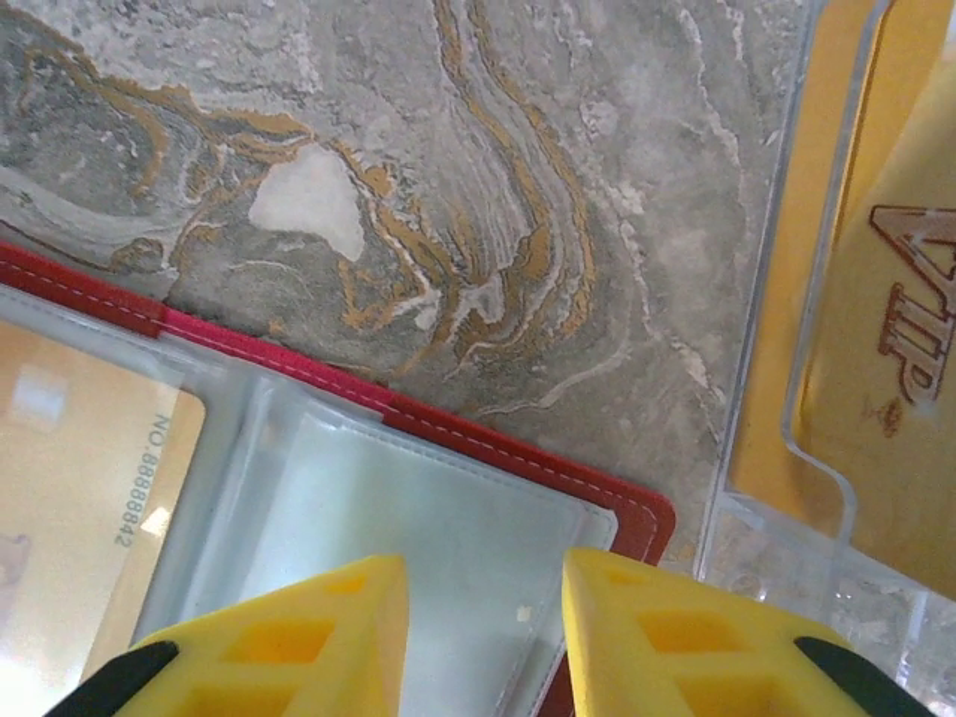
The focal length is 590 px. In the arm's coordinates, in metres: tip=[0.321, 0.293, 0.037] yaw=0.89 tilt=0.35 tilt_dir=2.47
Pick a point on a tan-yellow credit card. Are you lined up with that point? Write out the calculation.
Tan-yellow credit card: at (97, 436)
Going straight down, the gripper lands at: (486, 544)
Error right in the image ≈ -0.066 m
Error up in the image ≈ 0.023 m
Image right, in the arm's axes = (cos(yaw), sin(yaw)) = (cos(0.89), sin(0.89)) = (0.629, 0.777)
Image up, in the arm's axes = (-sin(yaw), cos(yaw)) = (-0.777, 0.629)
Move = error right * image right + error up * image up = -0.066 * (0.629, 0.777) + 0.023 * (-0.777, 0.629) = (-0.059, -0.037) m
New position = tip + move = (0.321, 0.293) + (-0.059, -0.037) = (0.262, 0.256) m
Length of the move = sqrt((-0.059)^2 + (-0.037)^2) = 0.070 m
Lined up (within 0.02 m)? 0.070 >= 0.02, so no
